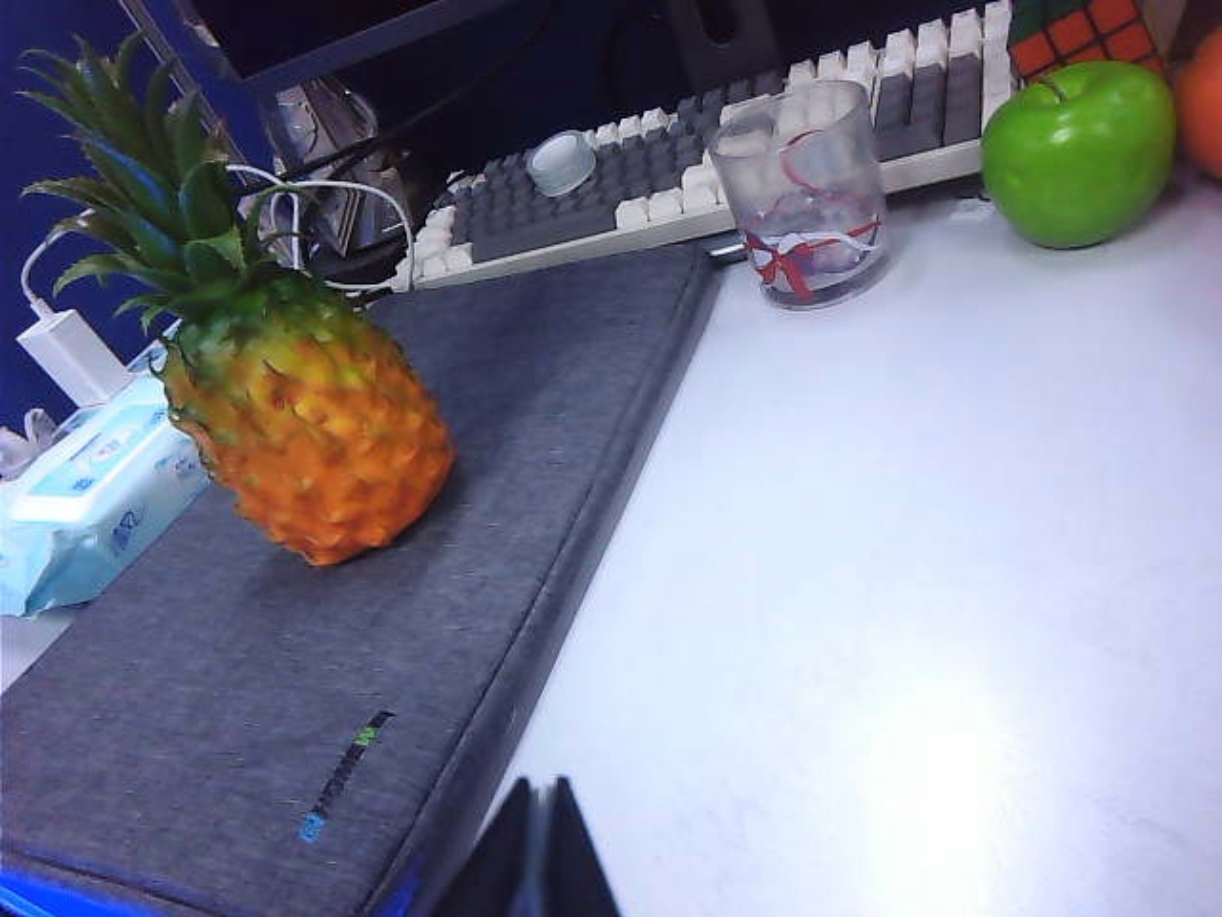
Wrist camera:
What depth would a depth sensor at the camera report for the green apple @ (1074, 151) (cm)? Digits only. 37.3
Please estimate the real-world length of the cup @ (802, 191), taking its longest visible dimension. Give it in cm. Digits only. 11.4
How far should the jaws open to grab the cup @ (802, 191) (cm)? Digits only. 7.2
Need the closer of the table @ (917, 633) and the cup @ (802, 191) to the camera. table
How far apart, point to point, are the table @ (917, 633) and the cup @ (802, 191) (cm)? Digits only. 22.5
